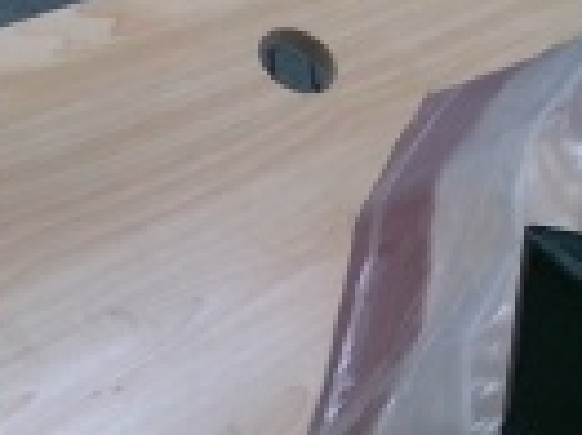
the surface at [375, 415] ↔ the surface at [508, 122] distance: 6.7 centimetres
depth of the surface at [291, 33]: 59.3 centimetres
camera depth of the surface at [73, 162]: 48.4 centimetres
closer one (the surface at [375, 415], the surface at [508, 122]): the surface at [375, 415]
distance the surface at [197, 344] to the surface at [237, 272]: 4.7 centimetres
